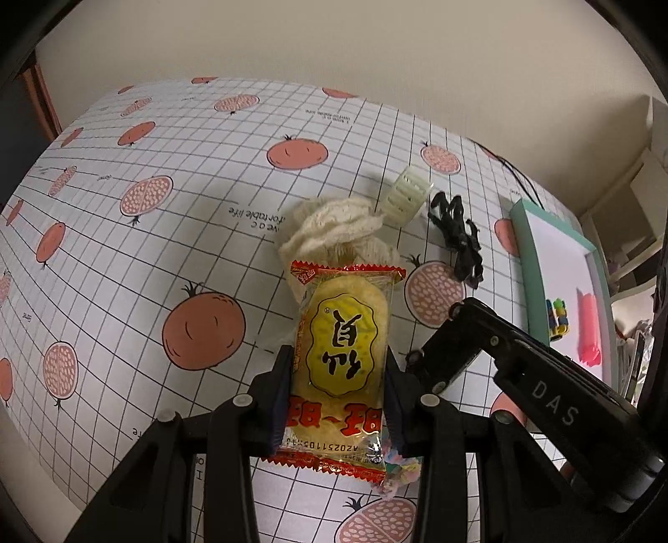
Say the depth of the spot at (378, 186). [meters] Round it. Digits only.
0.26

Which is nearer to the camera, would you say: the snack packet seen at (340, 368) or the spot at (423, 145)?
snack packet seen at (340, 368)

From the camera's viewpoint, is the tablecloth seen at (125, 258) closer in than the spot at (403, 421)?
no

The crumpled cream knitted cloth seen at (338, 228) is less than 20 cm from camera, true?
yes

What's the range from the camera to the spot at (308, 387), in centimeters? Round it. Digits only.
9

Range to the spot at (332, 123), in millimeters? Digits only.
304

